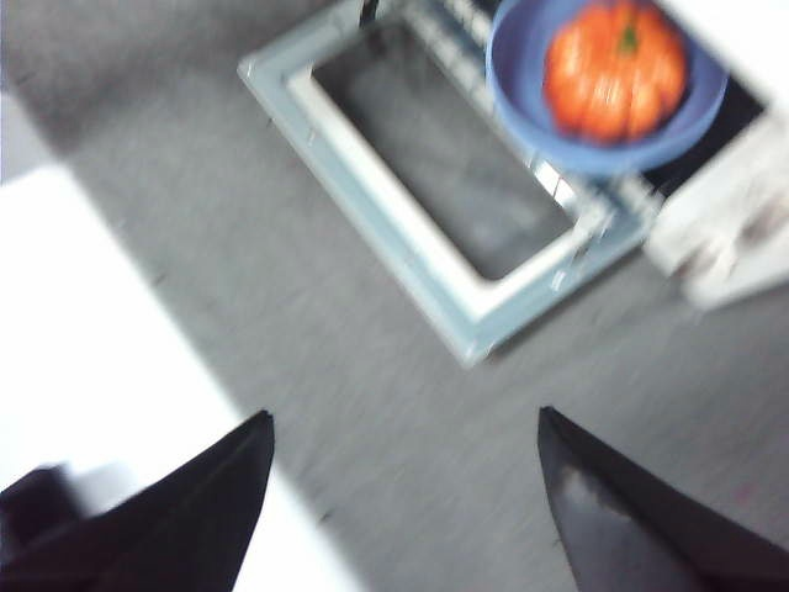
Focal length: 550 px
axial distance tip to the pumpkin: 23 centimetres
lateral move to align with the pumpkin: 12 centimetres to the right
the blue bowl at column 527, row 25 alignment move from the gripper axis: 8 centimetres to the right and 10 centimetres up
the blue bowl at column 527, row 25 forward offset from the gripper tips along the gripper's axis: 28 centimetres
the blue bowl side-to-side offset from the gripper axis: 8 centimetres to the right
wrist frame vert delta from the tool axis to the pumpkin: 7 centimetres up
